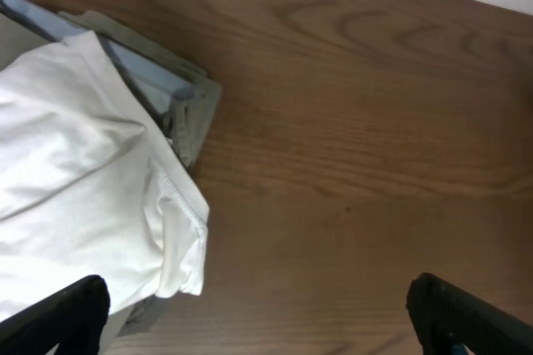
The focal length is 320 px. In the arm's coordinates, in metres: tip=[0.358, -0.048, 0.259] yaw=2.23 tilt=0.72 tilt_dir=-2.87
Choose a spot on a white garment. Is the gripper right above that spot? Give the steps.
White garment: pixel (74, 203)
Spot straight below the gripper: (188, 258)
Offset right in the picture: about -0.083 m
Offset up in the picture: about 0.039 m
Picture right, in the arm's axes = (cos(yaw), sin(yaw)) = (cos(2.23), sin(2.23)) = (-0.612, 0.790)
Picture up, in the arm's axes = (-sin(yaw), cos(yaw)) = (-0.790, -0.612)
Move = offset right * picture right + offset up * picture up = -0.083 * (-0.612, 0.790) + 0.039 * (-0.790, -0.612) = (0.020, -0.089) m
New position = tip + move = (0.358, -0.048) + (0.020, -0.089) = (0.378, -0.137) m
Distance to move = sqrt(0.020^2 + (-0.089)^2) = 0.091 m
Lined up (within 0.02 m)? 0.091 >= 0.02, so no
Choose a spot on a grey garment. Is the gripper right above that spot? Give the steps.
Grey garment: pixel (192, 112)
Spot straight below the gripper: (188, 258)
Offset right in the picture: about -0.003 m
Offset up in the picture: about 0.124 m
Picture right, in the arm's axes = (cos(yaw), sin(yaw)) = (cos(2.23), sin(2.23)) = (-0.612, 0.790)
Picture up, in the arm's axes = (-sin(yaw), cos(yaw)) = (-0.790, -0.612)
Move = offset right * picture right + offset up * picture up = -0.003 * (-0.612, 0.790) + 0.124 * (-0.790, -0.612) = (-0.096, -0.078) m
New position = tip + move = (0.358, -0.048) + (-0.096, -0.078) = (0.262, -0.126) m
Distance to move = sqrt((-0.096)^2 + (-0.078)^2) = 0.124 m
Lined up (within 0.02 m)? 0.124 >= 0.02, so no
